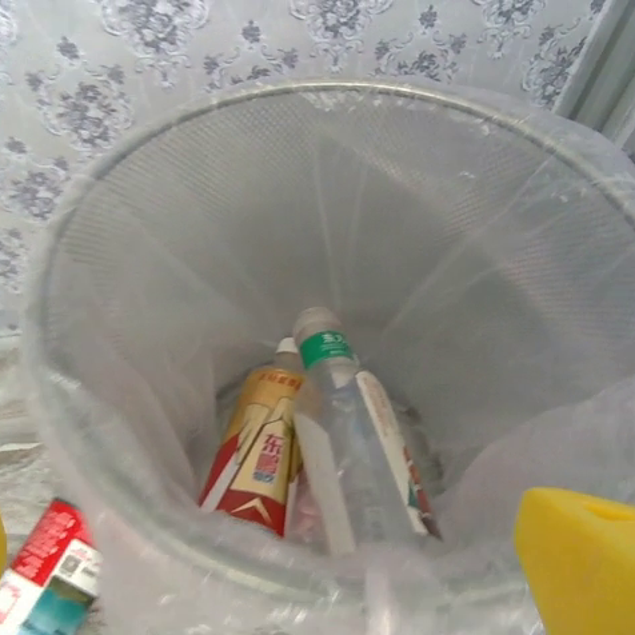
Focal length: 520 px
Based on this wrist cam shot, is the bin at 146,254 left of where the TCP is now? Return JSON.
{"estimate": true}
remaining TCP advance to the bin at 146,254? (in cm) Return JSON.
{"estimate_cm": 20.1}
